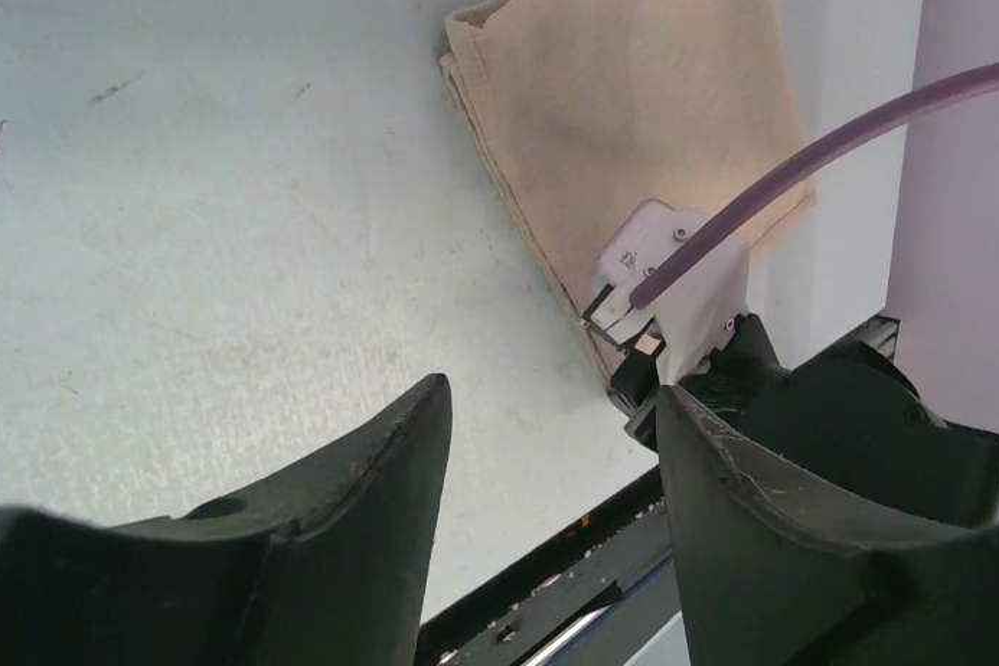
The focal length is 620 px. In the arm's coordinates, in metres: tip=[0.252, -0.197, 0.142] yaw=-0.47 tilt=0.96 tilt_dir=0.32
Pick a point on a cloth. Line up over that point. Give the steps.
Cloth: at (617, 74)
Spot straight below the gripper: (311, 308)
Gap right in the image ≈ 0.181 m
Gap up in the image ≈ 0.101 m
Image right, in the arm's axes = (cos(yaw), sin(yaw)) = (cos(-0.47), sin(-0.47)) = (0.892, -0.453)
Image up, in the arm's axes = (-sin(yaw), cos(yaw)) = (0.453, 0.892)
Move = gap right × image right + gap up × image up = 0.181 × (0.892, -0.453) + 0.101 × (0.453, 0.892) = (0.207, 0.008) m
New position = tip + move = (0.252, -0.197) + (0.207, 0.008) = (0.459, -0.189) m
Length of the move = √(0.207² + 0.008²) = 0.207 m
Lined up before the move (within 0.02 m)? 0.207 ≥ 0.02, so no
